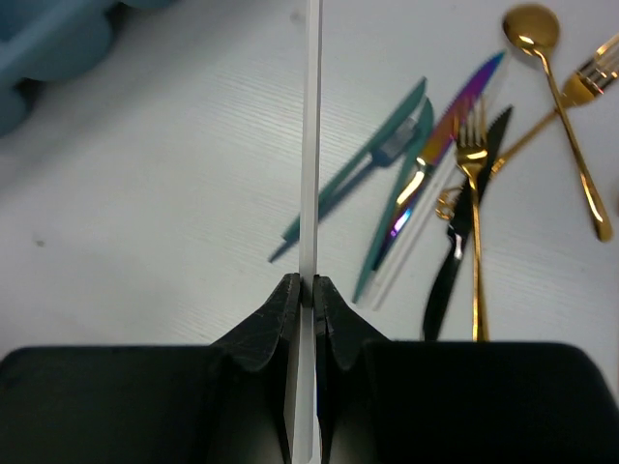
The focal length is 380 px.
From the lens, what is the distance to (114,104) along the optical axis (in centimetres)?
39.6

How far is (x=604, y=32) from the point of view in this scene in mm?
304

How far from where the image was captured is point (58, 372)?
3.2 centimetres

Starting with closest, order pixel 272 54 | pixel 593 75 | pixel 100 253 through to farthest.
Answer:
1. pixel 593 75
2. pixel 272 54
3. pixel 100 253

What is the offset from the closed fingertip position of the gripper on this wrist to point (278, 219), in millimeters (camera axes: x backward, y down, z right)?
(-203, -30, -26)

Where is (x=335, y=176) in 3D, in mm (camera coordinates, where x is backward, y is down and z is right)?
(-342, -48, 26)

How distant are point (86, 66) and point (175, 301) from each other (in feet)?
0.83

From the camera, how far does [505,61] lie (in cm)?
31.8

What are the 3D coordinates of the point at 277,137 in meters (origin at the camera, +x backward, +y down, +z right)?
(-0.356, -0.087, -0.027)

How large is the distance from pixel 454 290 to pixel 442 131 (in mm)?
135

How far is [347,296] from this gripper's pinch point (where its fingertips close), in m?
0.19

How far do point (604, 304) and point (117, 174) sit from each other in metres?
0.45

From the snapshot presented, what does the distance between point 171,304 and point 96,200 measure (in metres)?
0.14

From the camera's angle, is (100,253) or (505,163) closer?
(505,163)

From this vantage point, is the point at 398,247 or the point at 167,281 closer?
the point at 398,247

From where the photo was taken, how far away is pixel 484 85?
0.32 meters

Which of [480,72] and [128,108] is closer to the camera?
[480,72]

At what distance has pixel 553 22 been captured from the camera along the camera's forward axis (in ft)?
1.01

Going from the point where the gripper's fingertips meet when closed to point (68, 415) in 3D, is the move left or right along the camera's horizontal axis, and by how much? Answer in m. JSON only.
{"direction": "left", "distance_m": 0.019}

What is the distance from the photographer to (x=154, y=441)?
32mm

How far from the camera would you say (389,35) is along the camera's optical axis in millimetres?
340

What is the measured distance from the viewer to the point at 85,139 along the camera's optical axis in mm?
401

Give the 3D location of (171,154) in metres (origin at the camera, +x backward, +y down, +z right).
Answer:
(-0.379, -0.076, -0.134)

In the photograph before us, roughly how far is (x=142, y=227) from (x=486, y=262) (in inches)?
12.64

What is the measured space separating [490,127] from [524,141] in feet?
0.10

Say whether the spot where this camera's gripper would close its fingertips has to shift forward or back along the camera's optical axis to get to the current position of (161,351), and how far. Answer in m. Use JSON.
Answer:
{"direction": "back", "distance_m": 0.115}

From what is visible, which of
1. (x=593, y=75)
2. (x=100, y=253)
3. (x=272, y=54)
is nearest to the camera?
(x=593, y=75)
